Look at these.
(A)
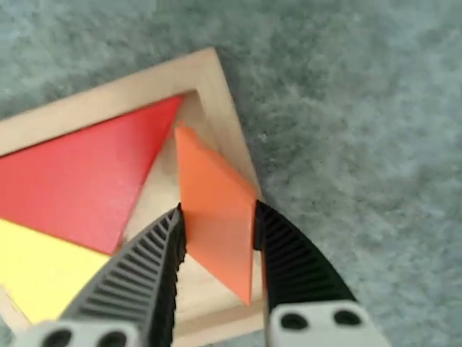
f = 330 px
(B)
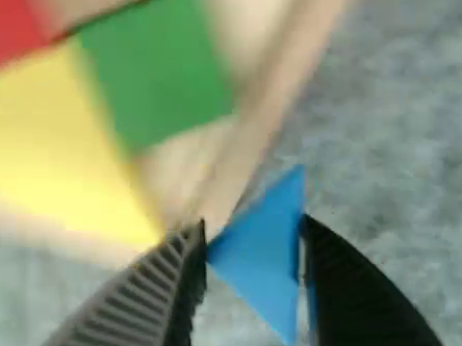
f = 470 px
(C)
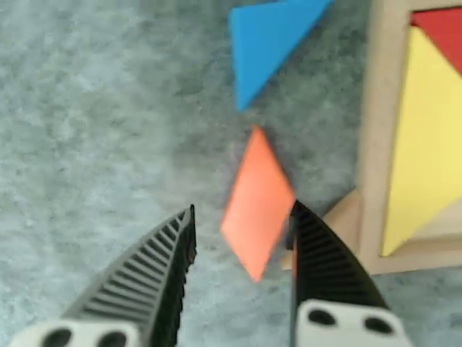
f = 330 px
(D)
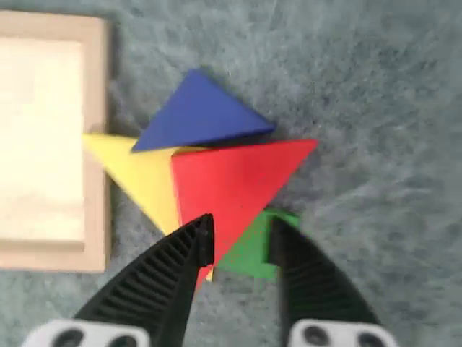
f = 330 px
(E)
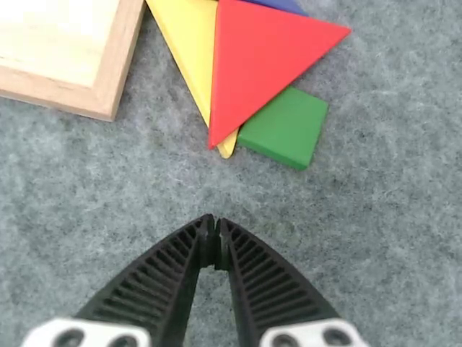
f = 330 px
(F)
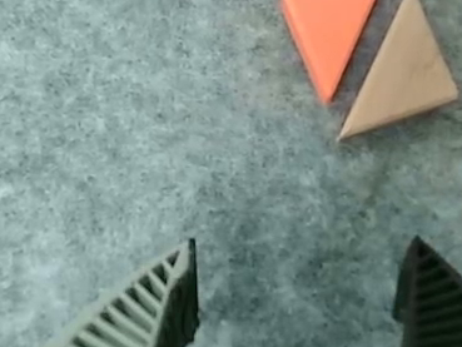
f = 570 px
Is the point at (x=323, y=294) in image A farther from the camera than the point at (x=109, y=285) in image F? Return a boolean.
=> false
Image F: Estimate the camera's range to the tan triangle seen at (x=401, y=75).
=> 14.1 cm
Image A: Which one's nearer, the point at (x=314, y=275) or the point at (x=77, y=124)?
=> the point at (x=314, y=275)
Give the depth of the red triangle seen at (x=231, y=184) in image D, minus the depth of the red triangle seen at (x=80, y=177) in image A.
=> 2.9 cm
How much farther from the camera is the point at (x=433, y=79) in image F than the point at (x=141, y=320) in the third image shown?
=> 6.5 cm
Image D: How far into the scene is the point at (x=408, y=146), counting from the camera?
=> 17.0 cm
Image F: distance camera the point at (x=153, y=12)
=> 15.4 cm
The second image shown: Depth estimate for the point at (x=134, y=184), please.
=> 13.2 cm
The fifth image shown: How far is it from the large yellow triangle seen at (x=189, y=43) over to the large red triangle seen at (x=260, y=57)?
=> 3.2 cm
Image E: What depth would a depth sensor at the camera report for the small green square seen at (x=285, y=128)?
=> 15.5 cm
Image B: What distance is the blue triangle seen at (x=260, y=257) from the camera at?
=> 11.9 cm
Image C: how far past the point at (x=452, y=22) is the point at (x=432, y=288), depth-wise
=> 5.2 cm
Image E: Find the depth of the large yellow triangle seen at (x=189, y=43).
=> 14.7 cm
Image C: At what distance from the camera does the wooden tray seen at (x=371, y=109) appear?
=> 11.7 cm
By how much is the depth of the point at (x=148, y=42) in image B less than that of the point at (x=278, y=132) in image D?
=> 6.2 cm
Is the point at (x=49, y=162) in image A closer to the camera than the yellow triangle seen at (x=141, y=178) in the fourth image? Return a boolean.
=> true
